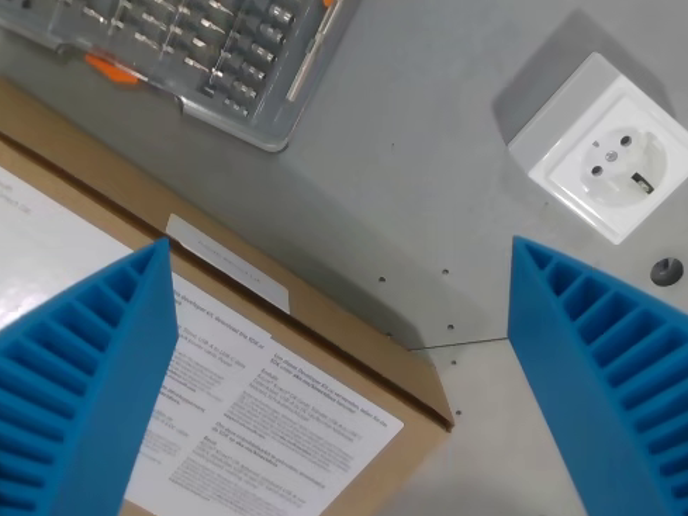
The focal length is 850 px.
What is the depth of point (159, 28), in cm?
40.4
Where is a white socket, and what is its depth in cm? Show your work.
Pixel: (601, 146)
Endpoints: (549, 100), (661, 202)
Size in pixels = √((661 − 549)² + (202 − 100)²) = 151 px
Actual size ≈ 7.4 cm
Distance = focal length × actual size ÷ size in pixels = 850 × 7.4 ÷ 151 = 41.7 cm
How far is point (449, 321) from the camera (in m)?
0.49
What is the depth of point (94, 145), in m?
0.43
